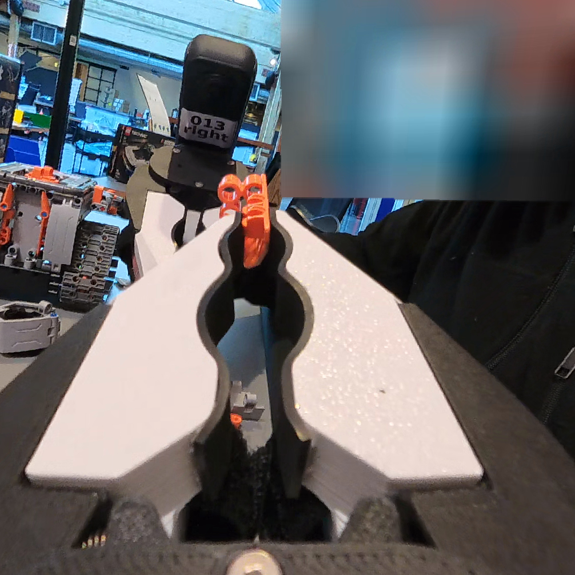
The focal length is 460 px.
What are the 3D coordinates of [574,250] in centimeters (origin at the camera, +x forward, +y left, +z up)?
(29.1, -17.1, 2.5)

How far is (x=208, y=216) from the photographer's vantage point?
0.945ft

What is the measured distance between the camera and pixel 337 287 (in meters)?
0.101

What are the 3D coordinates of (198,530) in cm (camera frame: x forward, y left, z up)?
(20.7, 4.1, -10.6)

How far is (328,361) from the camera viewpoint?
0.083m

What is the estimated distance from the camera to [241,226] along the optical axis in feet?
0.404

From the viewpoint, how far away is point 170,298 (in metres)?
0.095

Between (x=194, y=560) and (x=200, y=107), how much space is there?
295 millimetres

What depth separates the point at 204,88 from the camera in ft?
0.941

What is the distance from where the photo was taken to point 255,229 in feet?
0.420

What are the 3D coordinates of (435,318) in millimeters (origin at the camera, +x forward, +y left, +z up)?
(387, -118, -23)

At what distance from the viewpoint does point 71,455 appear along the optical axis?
65 millimetres

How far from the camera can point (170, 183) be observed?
0.977ft
